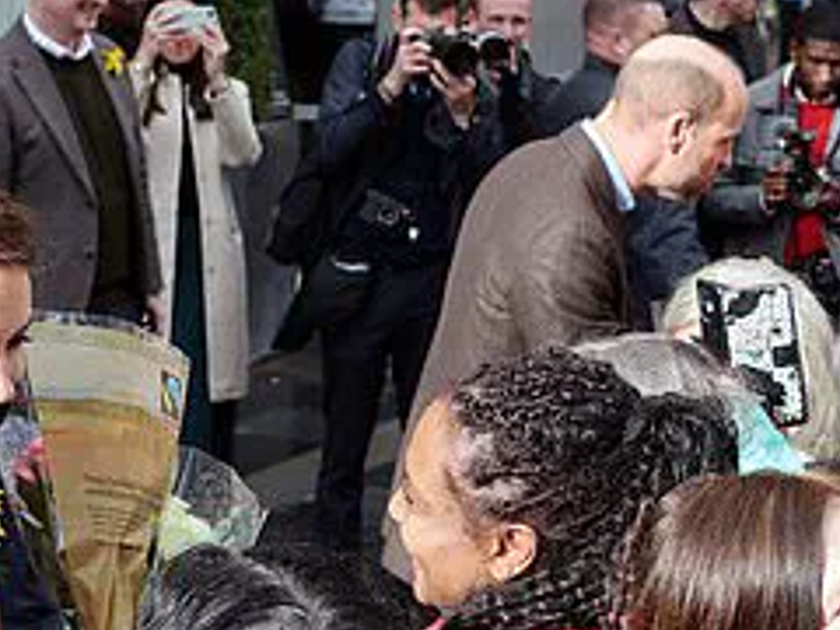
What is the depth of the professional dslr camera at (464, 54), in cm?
734.0
